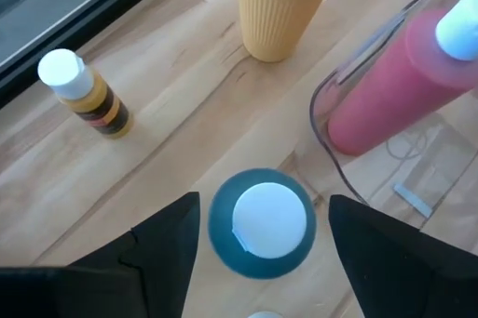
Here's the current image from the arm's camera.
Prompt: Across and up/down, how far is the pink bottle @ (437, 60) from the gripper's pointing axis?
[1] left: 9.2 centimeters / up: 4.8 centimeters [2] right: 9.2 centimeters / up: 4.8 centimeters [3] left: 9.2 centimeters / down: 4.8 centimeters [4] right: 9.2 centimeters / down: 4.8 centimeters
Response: [2] right: 9.2 centimeters / up: 4.8 centimeters

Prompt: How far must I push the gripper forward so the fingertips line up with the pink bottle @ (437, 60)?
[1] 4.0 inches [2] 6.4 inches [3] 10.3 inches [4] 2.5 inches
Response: [4] 2.5 inches

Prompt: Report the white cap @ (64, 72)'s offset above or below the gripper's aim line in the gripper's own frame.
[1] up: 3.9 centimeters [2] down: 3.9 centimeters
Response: [1] up: 3.9 centimeters

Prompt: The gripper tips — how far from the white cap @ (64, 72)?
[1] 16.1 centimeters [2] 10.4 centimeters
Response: [1] 16.1 centimeters

